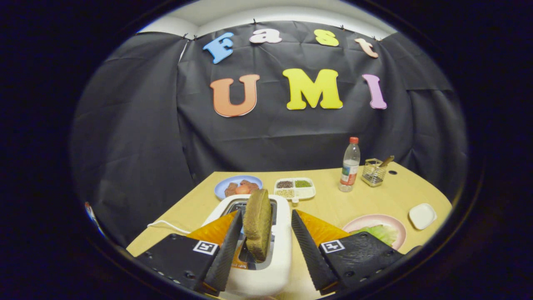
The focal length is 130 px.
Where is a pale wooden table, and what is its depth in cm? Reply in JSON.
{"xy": [333, 204], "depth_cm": 38.4}
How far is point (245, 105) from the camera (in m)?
0.743
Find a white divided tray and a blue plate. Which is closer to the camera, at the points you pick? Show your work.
White divided tray: at (295, 188), depth ≈ 49.8 cm
Blue plate: at (227, 183), depth ≈ 58.3 cm
Comparison: 49.8 < 58.3
Answer: white divided tray
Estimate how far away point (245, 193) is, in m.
0.478
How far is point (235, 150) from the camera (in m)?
0.807
